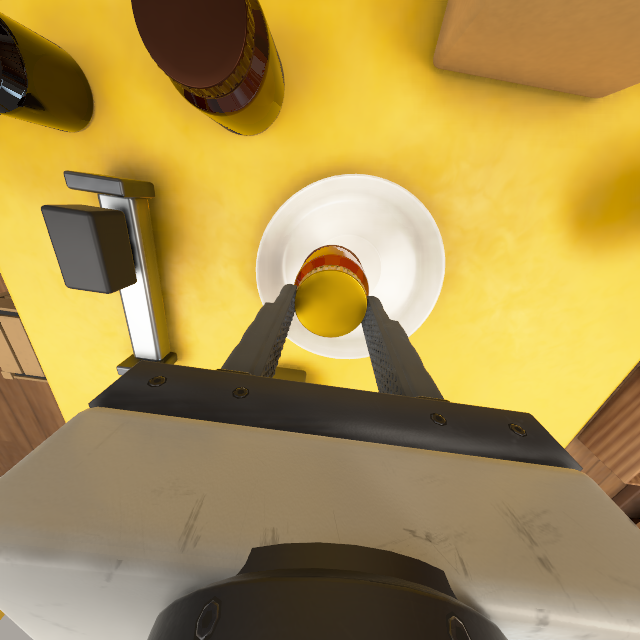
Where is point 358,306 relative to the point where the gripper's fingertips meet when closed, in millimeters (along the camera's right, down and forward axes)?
(22, 4, -17)

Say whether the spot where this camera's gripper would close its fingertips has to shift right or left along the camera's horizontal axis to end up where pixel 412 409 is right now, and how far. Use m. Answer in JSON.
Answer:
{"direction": "right", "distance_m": 0.020}

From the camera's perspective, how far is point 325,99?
0.859ft

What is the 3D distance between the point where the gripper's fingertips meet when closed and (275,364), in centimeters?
9.2

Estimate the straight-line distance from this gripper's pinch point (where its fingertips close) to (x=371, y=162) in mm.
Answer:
192

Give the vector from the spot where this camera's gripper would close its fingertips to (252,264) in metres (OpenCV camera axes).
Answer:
(-0.102, -0.063, 0.134)

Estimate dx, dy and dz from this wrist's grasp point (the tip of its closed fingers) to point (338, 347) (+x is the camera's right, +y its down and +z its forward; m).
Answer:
(0.018, 0.053, 0.138)

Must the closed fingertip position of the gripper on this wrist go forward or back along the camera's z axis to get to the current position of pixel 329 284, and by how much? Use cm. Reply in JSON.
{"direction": "back", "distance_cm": 2.3}

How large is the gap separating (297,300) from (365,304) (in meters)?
0.053

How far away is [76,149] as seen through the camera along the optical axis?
0.956ft

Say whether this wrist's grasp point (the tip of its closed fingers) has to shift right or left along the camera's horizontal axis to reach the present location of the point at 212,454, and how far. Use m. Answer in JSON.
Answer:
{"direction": "left", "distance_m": 0.032}

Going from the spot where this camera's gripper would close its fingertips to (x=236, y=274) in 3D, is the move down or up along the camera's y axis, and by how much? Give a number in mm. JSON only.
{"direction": "up", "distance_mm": 51}

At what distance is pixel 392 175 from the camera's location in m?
0.289

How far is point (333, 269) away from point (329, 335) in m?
0.055

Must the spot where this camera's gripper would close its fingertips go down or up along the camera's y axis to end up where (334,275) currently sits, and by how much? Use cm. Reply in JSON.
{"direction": "up", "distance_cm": 1.9}

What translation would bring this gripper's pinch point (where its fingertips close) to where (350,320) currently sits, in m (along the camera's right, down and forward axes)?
(0.016, 0.014, -0.011)

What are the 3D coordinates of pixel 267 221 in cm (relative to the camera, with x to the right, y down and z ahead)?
(-6.8, -12.7, 31.7)

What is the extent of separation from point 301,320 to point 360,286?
0.177 ft

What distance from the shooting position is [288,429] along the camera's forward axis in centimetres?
6.2

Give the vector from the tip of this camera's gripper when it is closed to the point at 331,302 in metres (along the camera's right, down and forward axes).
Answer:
(0.001, 0.000, -0.017)
